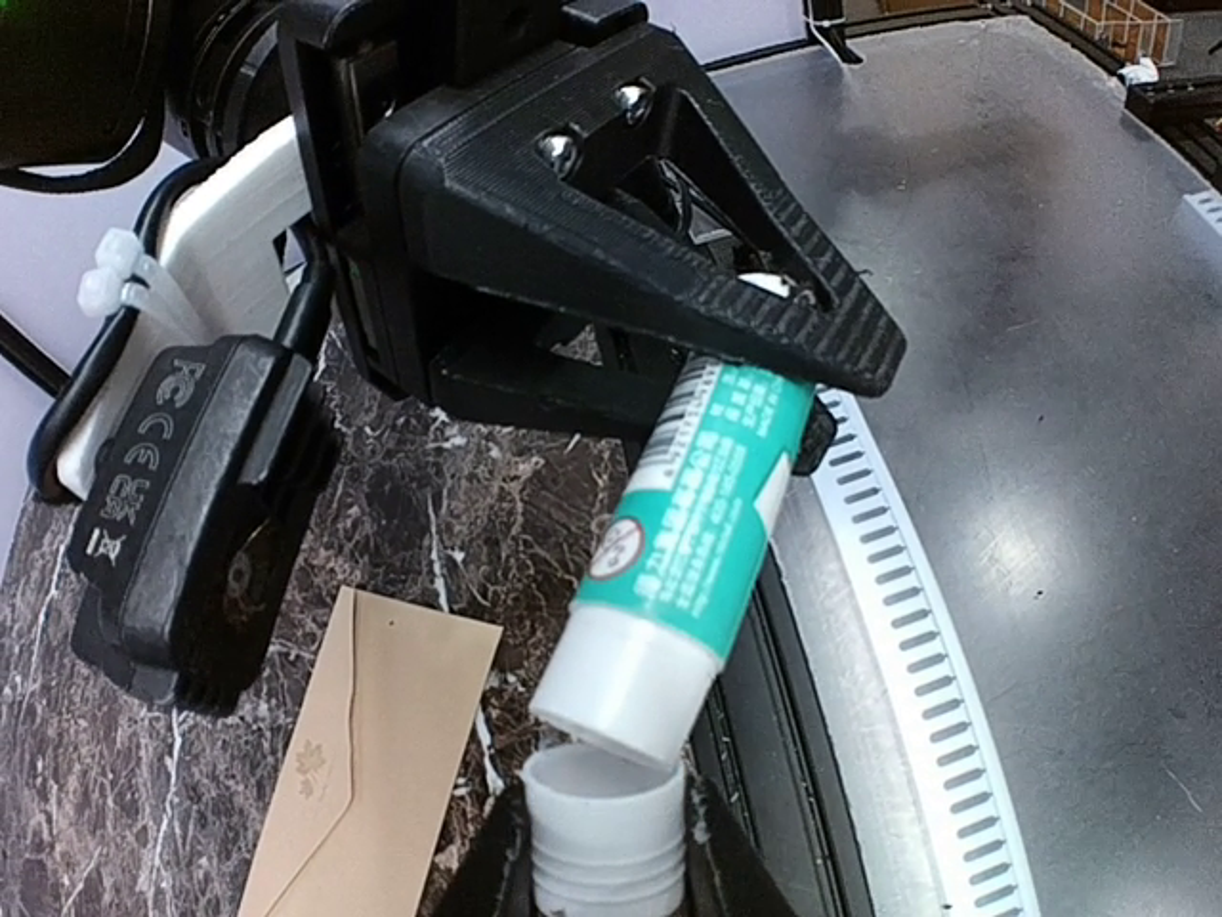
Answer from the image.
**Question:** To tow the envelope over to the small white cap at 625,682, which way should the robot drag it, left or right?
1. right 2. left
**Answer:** 1.

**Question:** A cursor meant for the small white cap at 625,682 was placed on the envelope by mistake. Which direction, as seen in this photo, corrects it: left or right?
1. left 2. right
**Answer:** 2.

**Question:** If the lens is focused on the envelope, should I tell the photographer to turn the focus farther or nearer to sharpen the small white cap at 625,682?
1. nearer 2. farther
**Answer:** 1.

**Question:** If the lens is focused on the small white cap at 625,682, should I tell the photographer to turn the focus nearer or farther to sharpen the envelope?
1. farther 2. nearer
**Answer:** 1.

